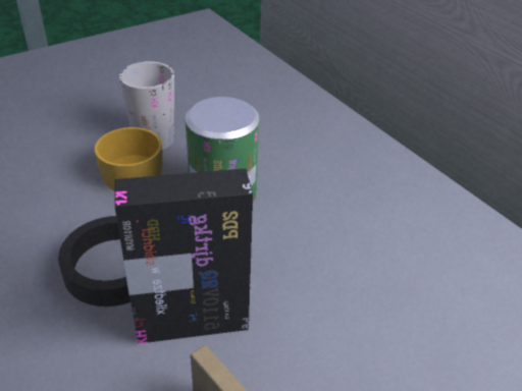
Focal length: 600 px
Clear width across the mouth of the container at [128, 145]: 6.7 centimeters
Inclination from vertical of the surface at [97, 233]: 0°
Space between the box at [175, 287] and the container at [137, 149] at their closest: 16.9 centimeters
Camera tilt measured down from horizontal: 40°
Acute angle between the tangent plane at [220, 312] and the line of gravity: 0°
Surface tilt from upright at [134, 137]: 2°
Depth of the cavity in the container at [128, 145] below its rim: 3.6 centimeters
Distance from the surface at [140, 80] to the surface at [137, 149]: 8.4 centimeters
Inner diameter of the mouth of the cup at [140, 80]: 5.7 centimeters
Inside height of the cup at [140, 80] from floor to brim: 8.6 centimeters
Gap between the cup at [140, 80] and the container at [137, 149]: 0.9 centimeters
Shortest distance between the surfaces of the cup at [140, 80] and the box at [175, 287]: 24.3 centimeters
